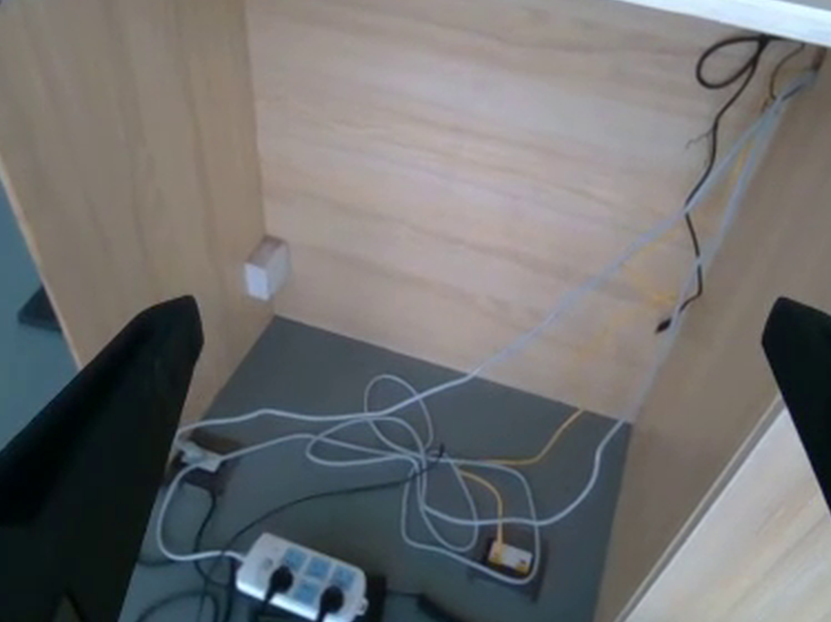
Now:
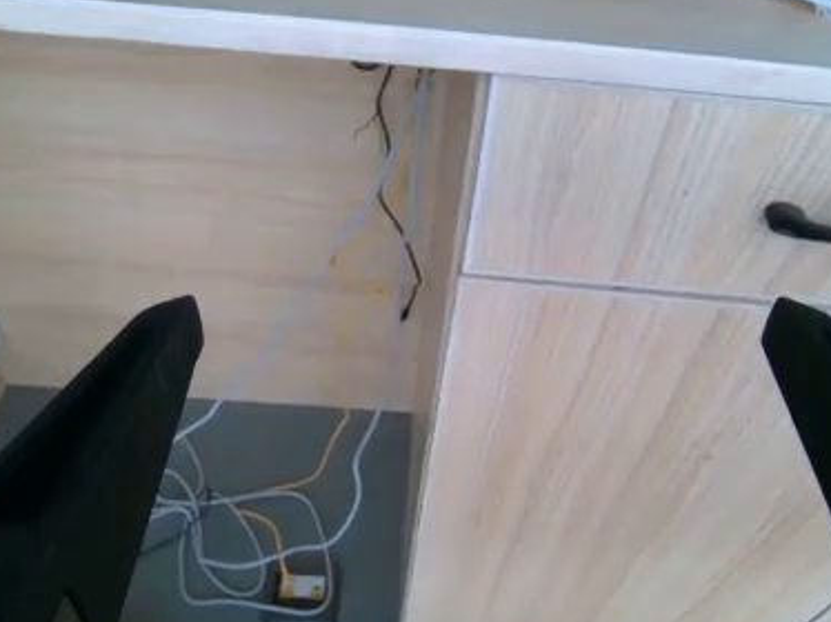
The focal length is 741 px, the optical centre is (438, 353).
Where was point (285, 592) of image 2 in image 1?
[494, 556]
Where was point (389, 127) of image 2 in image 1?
[719, 146]
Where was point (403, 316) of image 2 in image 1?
[660, 329]
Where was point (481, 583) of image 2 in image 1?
[736, 582]
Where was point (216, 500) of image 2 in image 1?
[443, 459]
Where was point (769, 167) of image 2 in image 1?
out of view
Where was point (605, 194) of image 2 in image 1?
out of view
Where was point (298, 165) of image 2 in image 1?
[613, 165]
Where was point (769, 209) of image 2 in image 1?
out of view
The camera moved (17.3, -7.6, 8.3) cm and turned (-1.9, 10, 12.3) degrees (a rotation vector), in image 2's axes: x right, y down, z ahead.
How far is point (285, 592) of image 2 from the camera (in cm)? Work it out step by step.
Match in image 1: (494, 556)
Lens distortion: small
With the camera's turn undone = (494, 556) rotated by (1.9, -10, -12.3) degrees = (404, 527)
Shift in x = 404 - 285 = 119 px
Pixels from centre = 404 - 438 = -34 px
Depth = (focal length * move right - pixels from centre * move ahead) / shift = (741 * 17.3 - (-34) * 8.3) / 119 = (12819.3 - (-282.2)) / 119 = 13101.5 / 119 = 110.1 cm
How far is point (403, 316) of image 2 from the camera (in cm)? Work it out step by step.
Match in image 1: (660, 329)
Lens distortion: small
With the camera's turn undone = (660, 329) rotated by (1.9, -10, -12.3) degrees = (514, 274)
Shift in x = 514 - 403 = 111 px
Pixels from centre = 514 - 438 = 76 px
Depth = (focal length * move right - pixels from centre * move ahead) / shift = (741 * 17.3 - 76 * 8.3) / 111 = (12819.3 - 630.8) / 111 = 12188.5 / 111 = 109.8 cm
